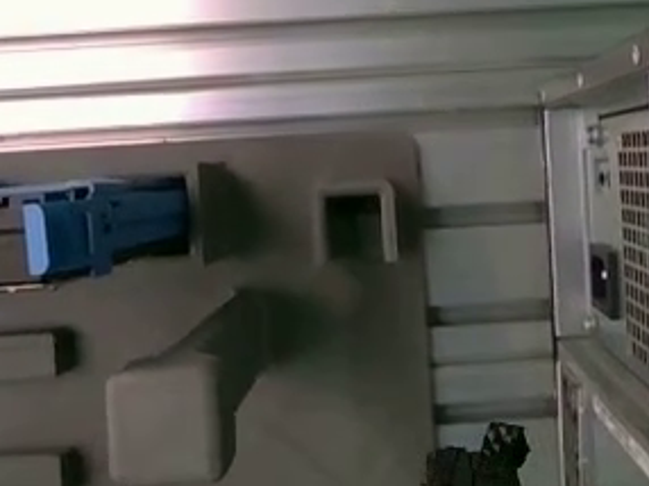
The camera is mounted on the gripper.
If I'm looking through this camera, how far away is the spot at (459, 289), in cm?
The spot at (459, 289) sits about 36.6 centimetres away.
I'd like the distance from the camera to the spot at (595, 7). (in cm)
About 35.1 centimetres from the camera.
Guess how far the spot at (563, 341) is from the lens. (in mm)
I'd say 349 millimetres.
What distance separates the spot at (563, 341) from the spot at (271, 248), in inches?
Best guess: 4.8 inches.
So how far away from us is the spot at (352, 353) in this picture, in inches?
Roughly 14.4 inches from the viewpoint.
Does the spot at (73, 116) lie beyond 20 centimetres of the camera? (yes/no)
yes
